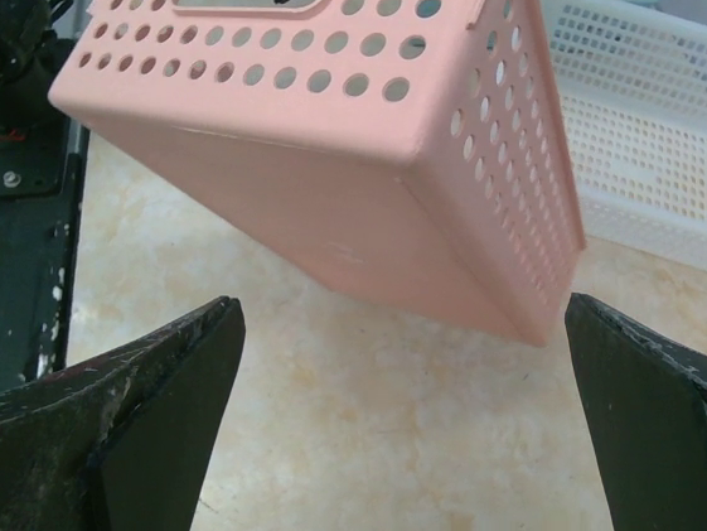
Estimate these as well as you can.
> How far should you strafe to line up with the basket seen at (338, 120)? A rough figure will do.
Roughly 2 cm left.
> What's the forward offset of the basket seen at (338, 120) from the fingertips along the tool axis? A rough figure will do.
Approximately 6 cm.
